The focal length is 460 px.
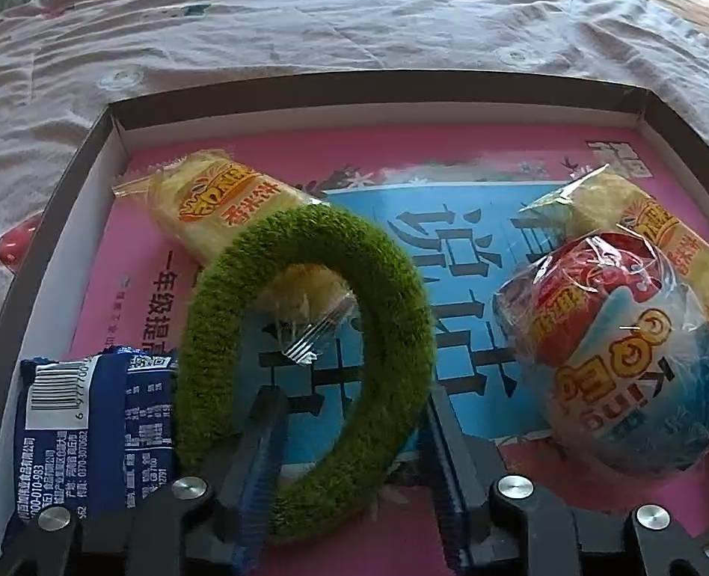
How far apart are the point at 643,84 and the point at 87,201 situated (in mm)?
353

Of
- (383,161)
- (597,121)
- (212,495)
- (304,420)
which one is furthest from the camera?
(597,121)

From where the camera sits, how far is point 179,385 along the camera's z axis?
0.336 feet

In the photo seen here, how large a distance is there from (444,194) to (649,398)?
12.5 cm

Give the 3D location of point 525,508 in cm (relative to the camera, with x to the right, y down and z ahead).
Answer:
(2.9, 3.8, 7.0)

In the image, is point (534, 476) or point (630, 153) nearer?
point (534, 476)

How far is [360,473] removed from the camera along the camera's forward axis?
0.10 m

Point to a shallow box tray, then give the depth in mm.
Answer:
(81, 187), 169 mm

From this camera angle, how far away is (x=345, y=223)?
0.11 m

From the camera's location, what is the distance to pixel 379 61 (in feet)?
0.86

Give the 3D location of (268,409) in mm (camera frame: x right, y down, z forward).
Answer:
(-20, 28, 104)

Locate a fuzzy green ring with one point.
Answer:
(395, 307)

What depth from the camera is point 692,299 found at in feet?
0.31

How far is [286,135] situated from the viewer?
0.21 meters

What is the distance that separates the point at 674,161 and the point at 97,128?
0.969 feet

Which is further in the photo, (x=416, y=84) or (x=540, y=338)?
(x=416, y=84)

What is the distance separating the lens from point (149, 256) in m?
0.17

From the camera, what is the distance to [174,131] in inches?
8.19

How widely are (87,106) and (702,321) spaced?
1.062 feet

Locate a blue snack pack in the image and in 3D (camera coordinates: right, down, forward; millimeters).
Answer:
[96,426], at (-66, 36, 101)
